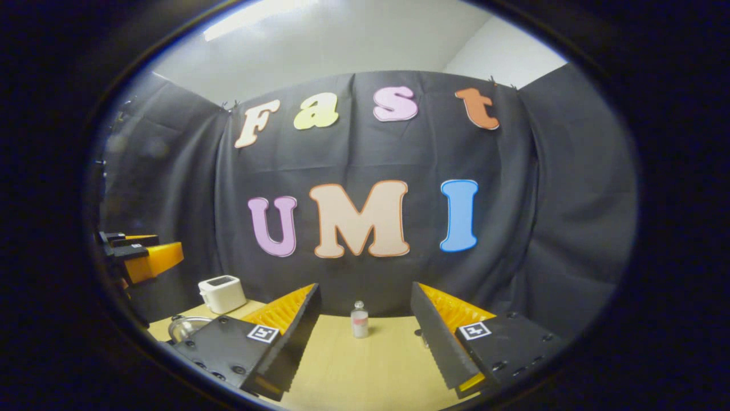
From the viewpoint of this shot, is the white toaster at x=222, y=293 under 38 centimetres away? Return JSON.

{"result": false}

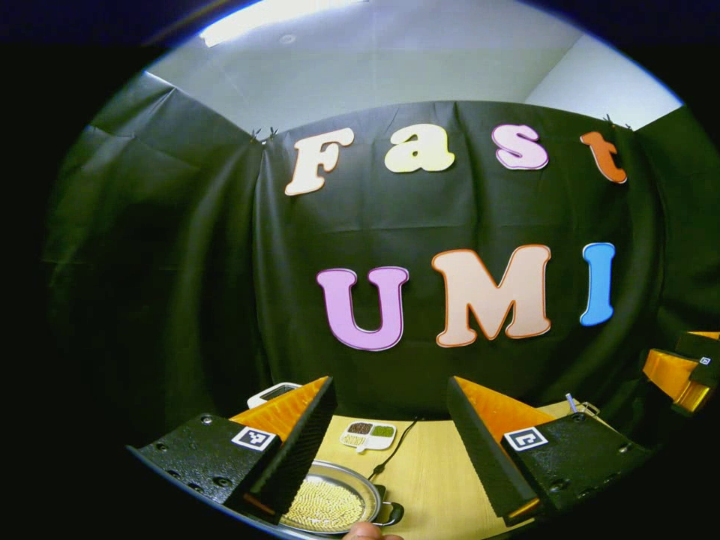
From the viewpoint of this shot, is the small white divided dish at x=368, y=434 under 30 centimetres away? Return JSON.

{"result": false}

